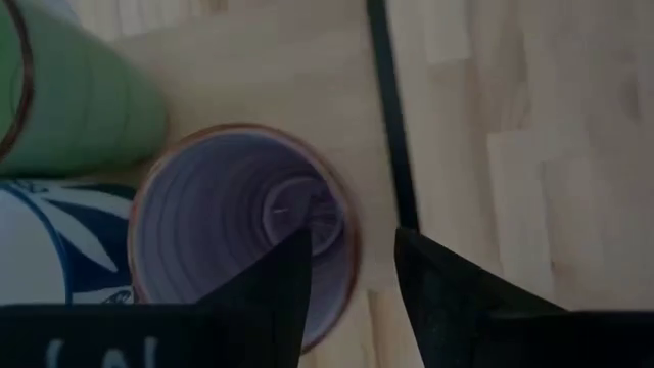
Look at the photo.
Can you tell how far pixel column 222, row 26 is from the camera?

22 centimetres

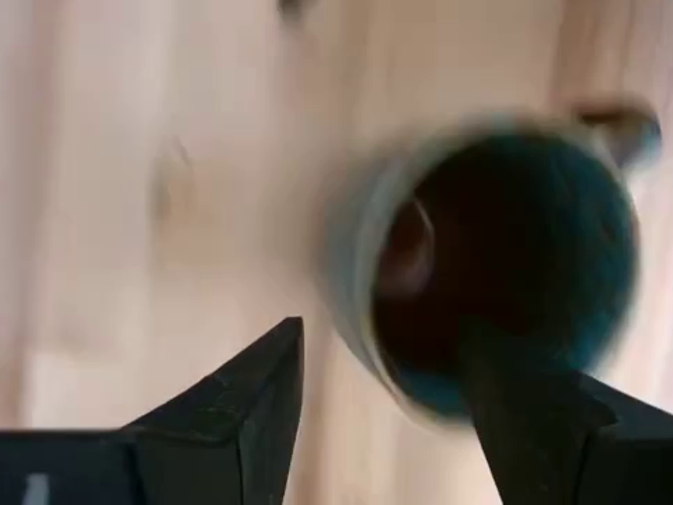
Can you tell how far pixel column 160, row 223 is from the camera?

21 centimetres

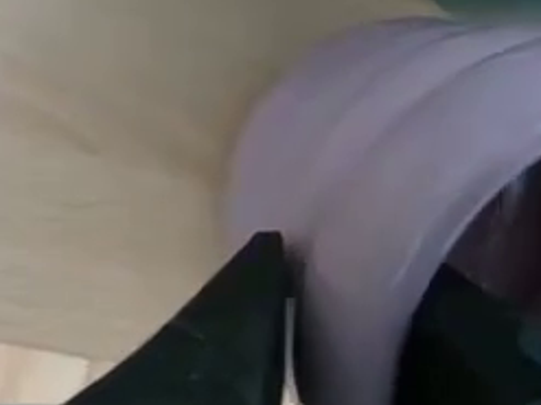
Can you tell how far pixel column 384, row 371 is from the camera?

8 centimetres

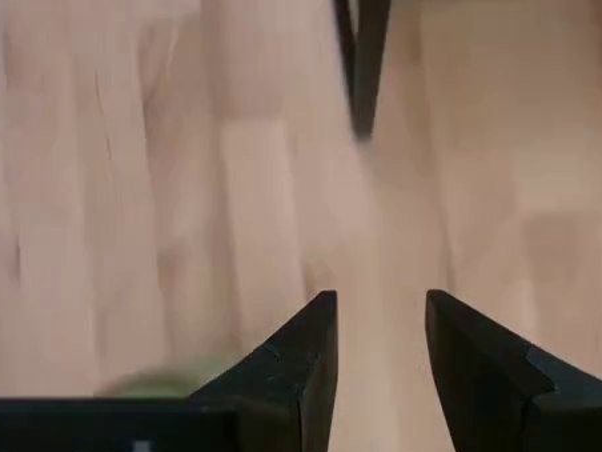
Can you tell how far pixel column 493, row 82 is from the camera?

27 centimetres

